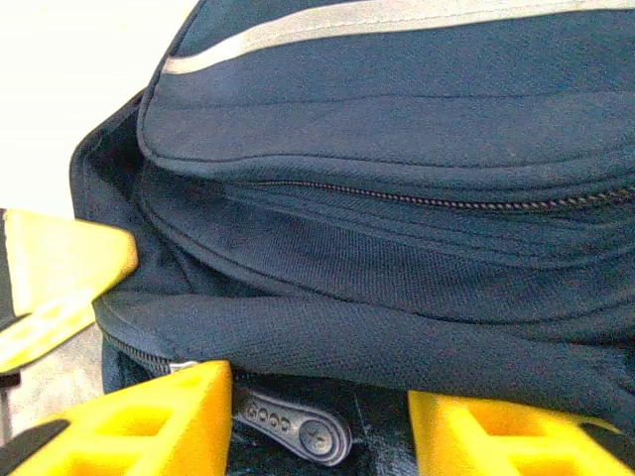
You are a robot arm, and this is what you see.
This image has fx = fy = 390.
Prompt: Estimate how far from the lens the point at (x=110, y=140) is. (in mm) Write numbers in words.
Response: one hundred eighty-four millimetres

Prompt: Depth-wise, which is further back, the point at (x=362, y=276) or the point at (x=117, y=20)?
Response: the point at (x=117, y=20)

Prompt: Give the depth of the point at (x=125, y=290) relative to the camera. (in mm) Write numbers in words.
Response: one hundred thirty-four millimetres

Prompt: What's the depth to the point at (x=530, y=401) (mm)? Write numbers in words.
Response: sixty-eight millimetres

Prompt: Tell me how far it is between the point at (x=110, y=140) and the point at (x=117, y=20). (in mm) Write numbers in words.
Response: four hundred fifty-three millimetres

Prompt: From the camera, how far is the point at (x=524, y=302) (mm)? Write numbers in words.
Response: eighty-four millimetres

Prompt: How far is the point at (x=303, y=313) from where the picture was taken (mm)? Write numbers in words.
Response: eighty-eight millimetres

